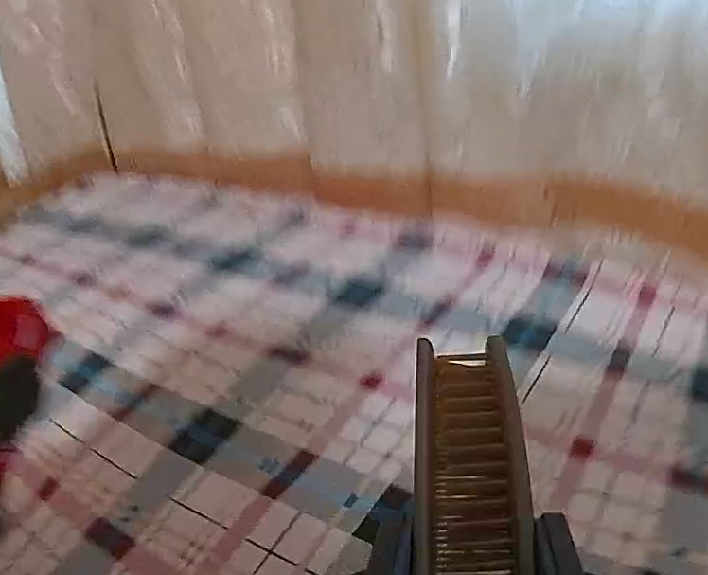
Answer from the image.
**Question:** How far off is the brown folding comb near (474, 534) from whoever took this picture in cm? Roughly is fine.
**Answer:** about 11 centimeters

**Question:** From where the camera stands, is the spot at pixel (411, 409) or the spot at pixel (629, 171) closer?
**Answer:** the spot at pixel (411, 409)

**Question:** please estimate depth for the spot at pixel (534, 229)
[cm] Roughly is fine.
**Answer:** about 32 centimeters

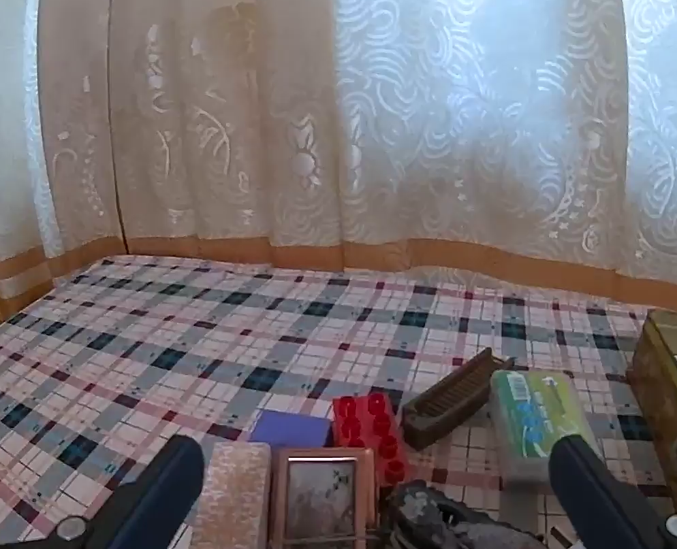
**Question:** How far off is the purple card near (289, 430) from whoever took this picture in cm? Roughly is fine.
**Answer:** about 20 centimeters

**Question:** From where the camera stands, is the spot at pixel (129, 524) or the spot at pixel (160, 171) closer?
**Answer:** the spot at pixel (129, 524)

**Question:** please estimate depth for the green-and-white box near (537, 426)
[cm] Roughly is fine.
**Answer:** about 18 centimeters

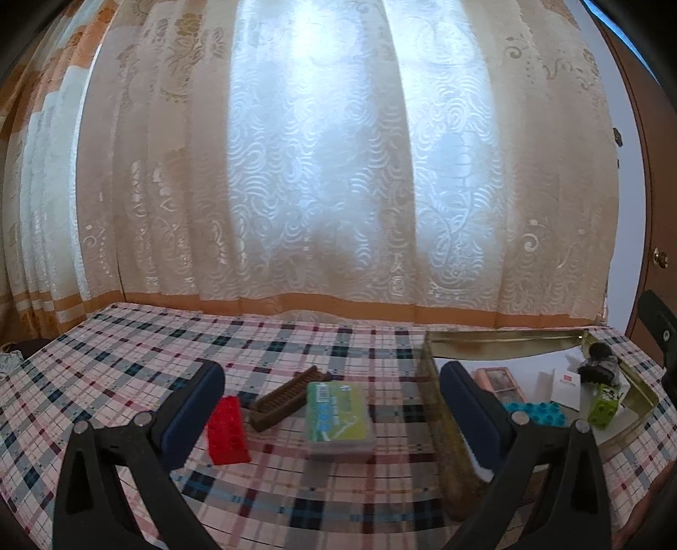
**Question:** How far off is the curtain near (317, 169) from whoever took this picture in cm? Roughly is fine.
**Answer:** about 36 centimeters

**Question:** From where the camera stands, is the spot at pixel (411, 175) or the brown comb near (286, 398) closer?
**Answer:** the brown comb near (286, 398)

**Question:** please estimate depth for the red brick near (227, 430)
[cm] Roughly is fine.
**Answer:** about 17 centimeters

